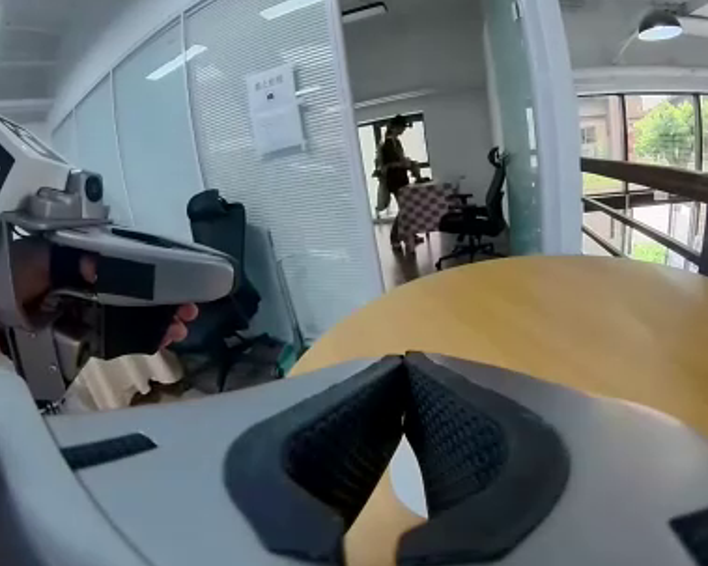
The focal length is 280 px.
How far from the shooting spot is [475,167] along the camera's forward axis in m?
3.473

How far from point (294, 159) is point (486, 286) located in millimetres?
1198

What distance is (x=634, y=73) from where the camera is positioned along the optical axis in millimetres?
1918

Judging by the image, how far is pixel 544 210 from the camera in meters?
1.073

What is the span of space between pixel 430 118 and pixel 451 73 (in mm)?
701

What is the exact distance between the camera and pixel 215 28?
1.238 m

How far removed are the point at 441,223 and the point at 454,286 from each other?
6.422ft

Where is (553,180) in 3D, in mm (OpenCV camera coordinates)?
(878, -424, 987)

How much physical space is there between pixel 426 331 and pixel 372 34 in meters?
4.105

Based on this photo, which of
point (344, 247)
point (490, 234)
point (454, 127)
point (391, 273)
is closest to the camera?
point (344, 247)

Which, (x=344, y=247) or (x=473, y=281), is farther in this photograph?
(x=344, y=247)

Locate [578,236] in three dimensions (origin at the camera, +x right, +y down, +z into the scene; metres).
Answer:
(1.031, -0.172, 1.045)

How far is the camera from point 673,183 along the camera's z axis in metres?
0.457

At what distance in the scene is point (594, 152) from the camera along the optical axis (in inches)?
118.92

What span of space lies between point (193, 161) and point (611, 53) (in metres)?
4.933

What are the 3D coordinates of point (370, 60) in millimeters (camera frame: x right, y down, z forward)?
(117, -2988, 3089)

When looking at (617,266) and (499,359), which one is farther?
(617,266)

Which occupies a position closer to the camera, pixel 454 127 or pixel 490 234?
pixel 490 234

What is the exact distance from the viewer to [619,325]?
1.304 ft

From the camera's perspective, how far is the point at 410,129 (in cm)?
364.9

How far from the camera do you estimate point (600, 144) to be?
2.930 meters

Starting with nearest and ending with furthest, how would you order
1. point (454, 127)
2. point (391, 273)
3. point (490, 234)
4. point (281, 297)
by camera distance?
point (281, 297) < point (490, 234) < point (391, 273) < point (454, 127)

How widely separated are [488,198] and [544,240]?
1160mm
